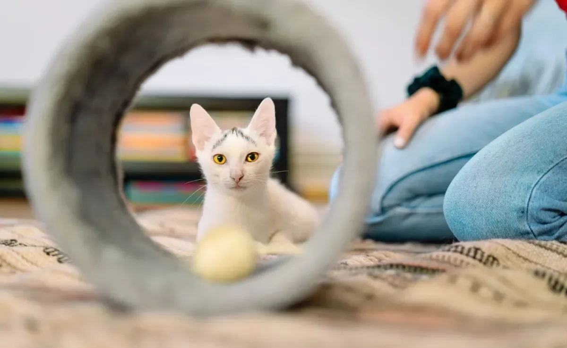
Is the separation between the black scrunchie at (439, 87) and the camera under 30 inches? nope
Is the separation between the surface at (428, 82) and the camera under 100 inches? yep
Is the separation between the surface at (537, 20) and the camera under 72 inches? yep
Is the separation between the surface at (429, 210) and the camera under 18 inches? nope
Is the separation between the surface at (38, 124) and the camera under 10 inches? nope
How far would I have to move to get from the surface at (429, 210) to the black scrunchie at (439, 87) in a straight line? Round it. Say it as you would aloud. eight inches
